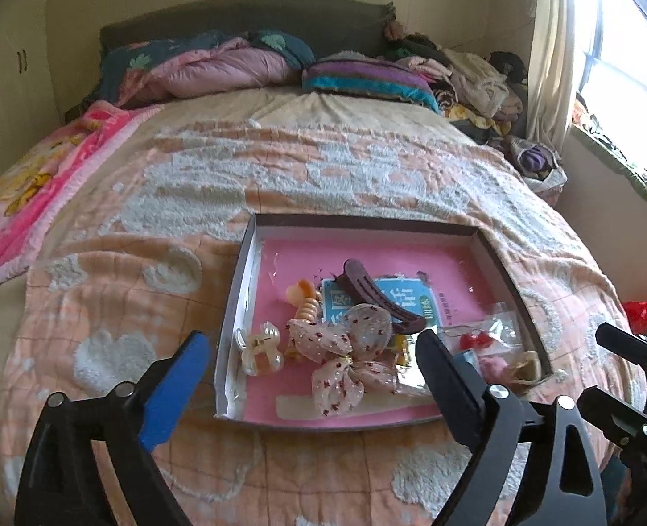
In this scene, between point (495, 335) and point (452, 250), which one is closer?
point (495, 335)

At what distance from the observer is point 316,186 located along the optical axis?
0.429m

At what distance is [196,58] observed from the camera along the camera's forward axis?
81.2 cm

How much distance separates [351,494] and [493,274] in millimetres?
291

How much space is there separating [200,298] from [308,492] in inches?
8.00

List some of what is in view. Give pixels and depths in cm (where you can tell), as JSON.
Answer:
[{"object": "orange spiral hair tie", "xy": [309, 309]}, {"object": "pink blanket", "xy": [35, 191]}, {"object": "bag", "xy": [474, 341], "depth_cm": 22.0}, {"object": "shallow cardboard box", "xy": [240, 289], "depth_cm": 24.4}, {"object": "brown hair clip", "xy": [378, 296], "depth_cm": 26.5}, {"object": "dotted fabric bow", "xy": [347, 356], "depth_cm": 20.6}]

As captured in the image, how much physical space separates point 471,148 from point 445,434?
72.1 centimetres

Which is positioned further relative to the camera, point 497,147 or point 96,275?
point 497,147

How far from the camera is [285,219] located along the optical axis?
314 mm

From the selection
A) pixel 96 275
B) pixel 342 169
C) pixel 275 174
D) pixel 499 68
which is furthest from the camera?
pixel 499 68

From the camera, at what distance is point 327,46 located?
141.4 centimetres

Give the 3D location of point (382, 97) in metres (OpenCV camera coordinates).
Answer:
(0.255, -0.691, 0.985)

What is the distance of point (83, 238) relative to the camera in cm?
29.5

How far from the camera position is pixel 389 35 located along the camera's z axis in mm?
1368

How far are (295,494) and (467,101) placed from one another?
1.878m

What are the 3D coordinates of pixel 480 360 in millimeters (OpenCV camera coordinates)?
(141, 87, 206)

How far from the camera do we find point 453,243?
13.58 inches

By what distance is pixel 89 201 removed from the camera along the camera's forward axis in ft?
1.190
